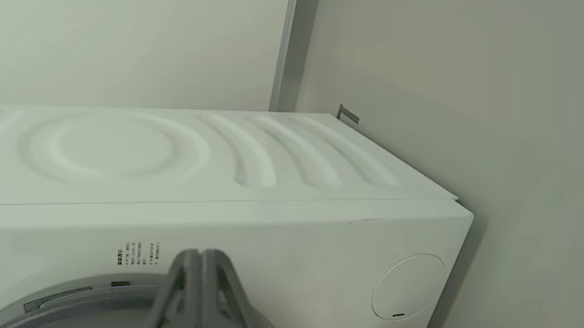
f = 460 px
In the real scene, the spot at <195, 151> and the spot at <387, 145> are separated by 37 cm, point to point.
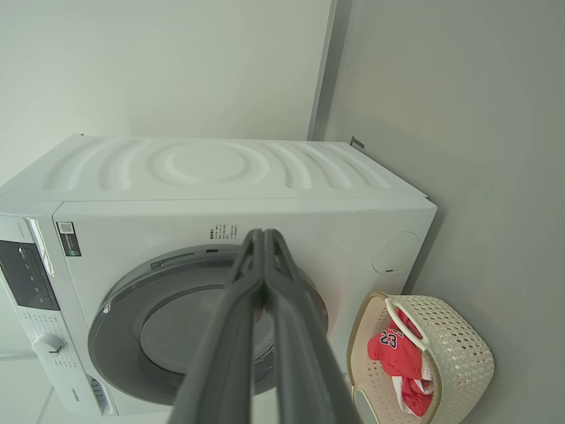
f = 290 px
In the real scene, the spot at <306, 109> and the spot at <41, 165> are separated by 83 cm, point to point.
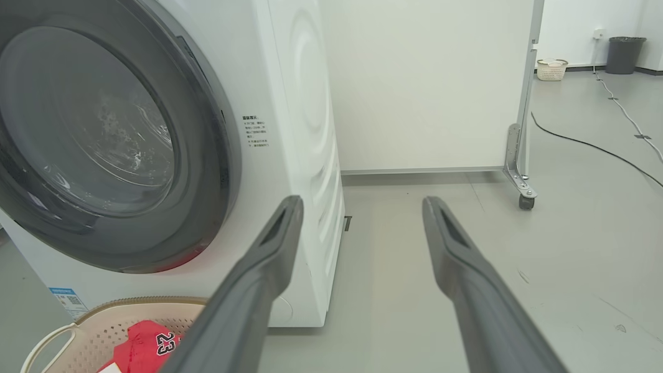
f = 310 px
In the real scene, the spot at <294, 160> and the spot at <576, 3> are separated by 321 cm, point to point.
